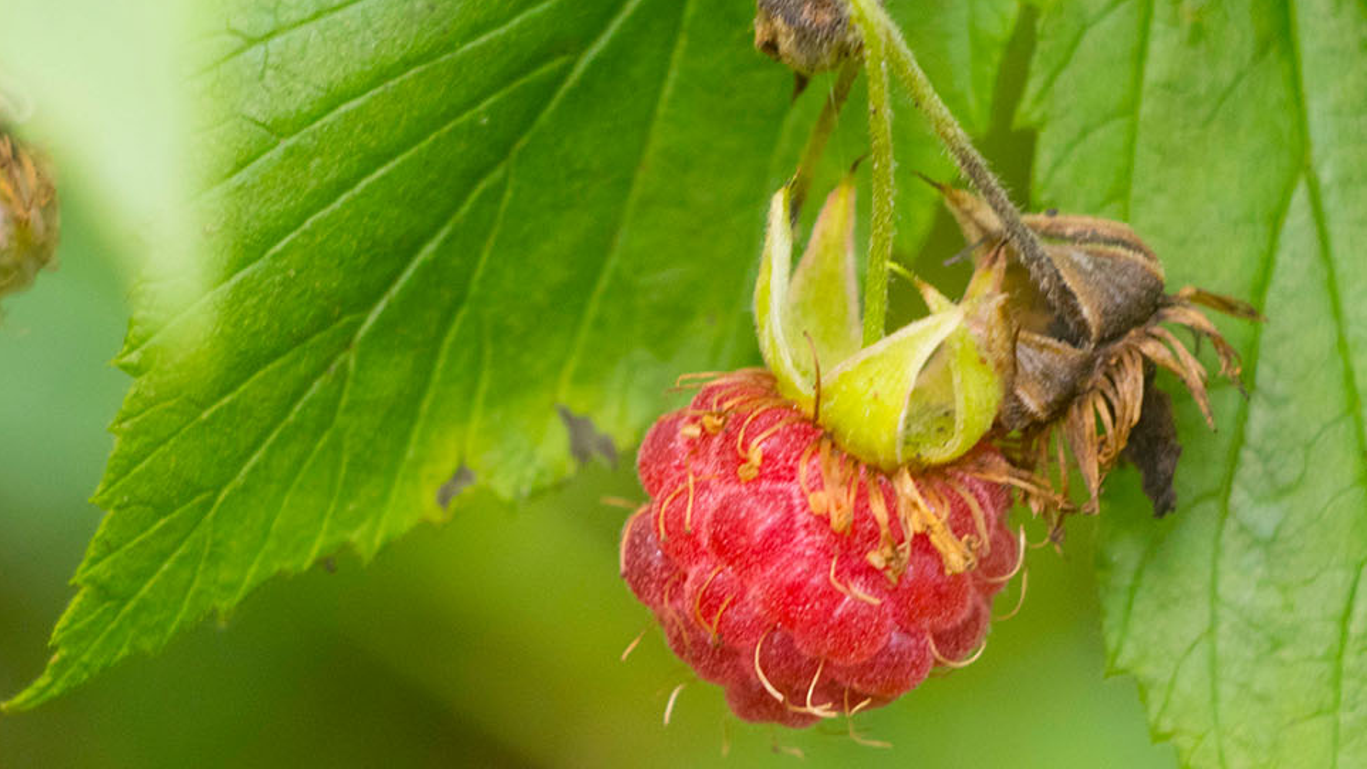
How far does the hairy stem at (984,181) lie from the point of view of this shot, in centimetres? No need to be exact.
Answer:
Around 10 centimetres.
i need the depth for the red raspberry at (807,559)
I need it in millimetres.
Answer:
It's about 102 millimetres away.
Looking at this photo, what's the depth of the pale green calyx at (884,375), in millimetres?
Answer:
About 101 millimetres.
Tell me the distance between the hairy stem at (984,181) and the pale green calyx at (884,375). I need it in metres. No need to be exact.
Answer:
0.01 metres or so.
